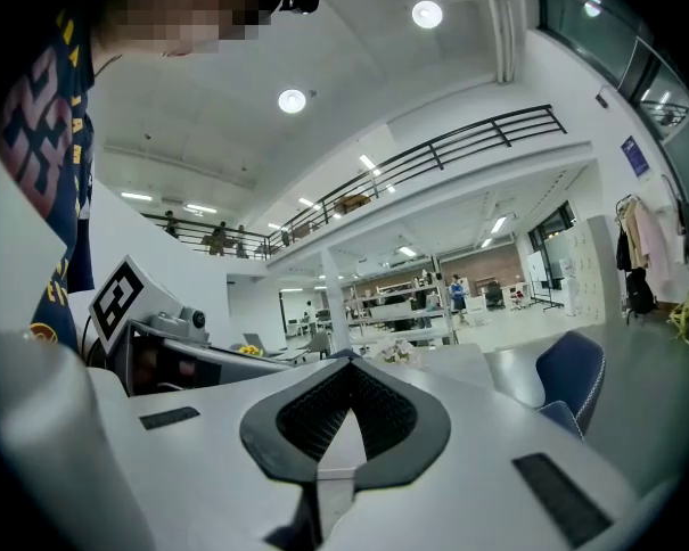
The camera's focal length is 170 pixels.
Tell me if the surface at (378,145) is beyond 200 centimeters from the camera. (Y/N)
Y
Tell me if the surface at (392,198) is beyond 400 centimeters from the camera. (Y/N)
N
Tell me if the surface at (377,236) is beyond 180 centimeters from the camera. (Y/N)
Y
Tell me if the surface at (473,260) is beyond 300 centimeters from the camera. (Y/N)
Y
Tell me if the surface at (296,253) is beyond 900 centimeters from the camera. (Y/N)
N
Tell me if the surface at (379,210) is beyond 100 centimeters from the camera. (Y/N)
Y
